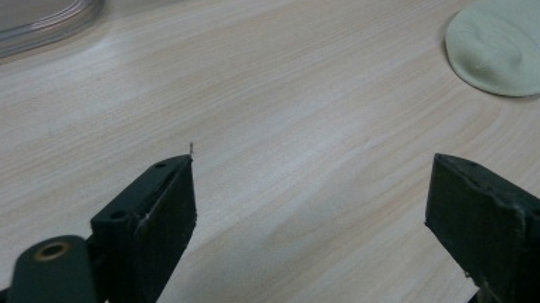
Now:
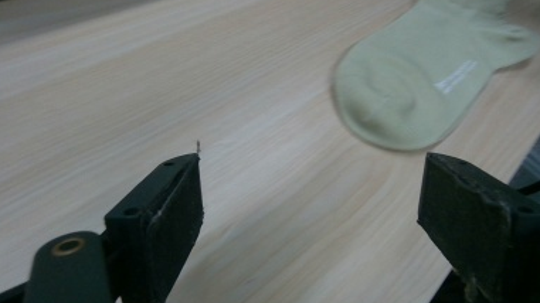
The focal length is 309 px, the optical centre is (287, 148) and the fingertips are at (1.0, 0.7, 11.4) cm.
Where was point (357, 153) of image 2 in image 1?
[469, 95]
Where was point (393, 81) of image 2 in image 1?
[498, 40]
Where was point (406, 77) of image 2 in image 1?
[510, 37]
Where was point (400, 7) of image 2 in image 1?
out of view
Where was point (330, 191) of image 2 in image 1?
[448, 122]
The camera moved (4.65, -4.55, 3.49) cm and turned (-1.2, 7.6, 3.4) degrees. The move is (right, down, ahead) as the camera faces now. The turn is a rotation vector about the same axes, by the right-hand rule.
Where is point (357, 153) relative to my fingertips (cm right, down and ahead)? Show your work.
Match in image 1: (469, 95)
Lens distortion: small
Corrected for the turn = (469, 95) rotated by (1.2, -7.6, -3.4) degrees = (415, 83)
Disparity in y = 83 - 153 = -70 px
Pixels from centre = 83 - 148 = -65 px
Depth = (focal length × move down - pixels from centre × move ahead) / disparity = (309 × (-4.55) - (-65) × 3.49) / (-70) = (-1405.95 - (-226.85)) / (-70) = -1179.1 / (-70) = 16.8 cm
Right of the camera = (x - centre x) × depth / focal length = (357 - 287) × 16.8 / 309 = 3.8 cm
Down from the camera = (y - centre y) × depth / focal length = (153 - 148) × 16.8 / 309 = 0.3 cm
From the fingertips = (right, down, depth) - fingertips = (3.8, 0.3, 16.8) - (1.0, 0.7, 11.4) = (2.8, -0.4, 5.4) cm
If I closed now, would that point be between the fingertips? no
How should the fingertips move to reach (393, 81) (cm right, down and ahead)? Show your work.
Match in image 1: (498, 40)
Lens distortion: small
Corrected for the turn = (498, 40) rotated by (1.2, -7.6, -3.4) degrees = (438, 31)
Disparity in y = 31 - 81 = -50 px
Pixels from centre = 31 - 148 = -117 px
Depth = (focal length × move down - pixels from centre × move ahead) / disparity = (309 × (-4.55) - (-117) × 3.49) / (-50) = (-1405.95 - (-408.33)) / (-50) = -997.62 / (-50) = 20.0 cm
Right of the camera = (x - centre x) × depth / focal length = (393 - 287) × 20.0 / 309 = 6.9 cm
Down from the camera = (y - centre y) × depth / focal length = (81 - 148) × 20.0 / 309 = -4.3 cm
From the fingertips = (right, down, depth) - fingertips = (6.9, -4.3, 20.0) - (1.0, 0.7, 11.4) = (5.9, -5.0, 8.6) cm
If I closed now, would that point be between the fingertips? no
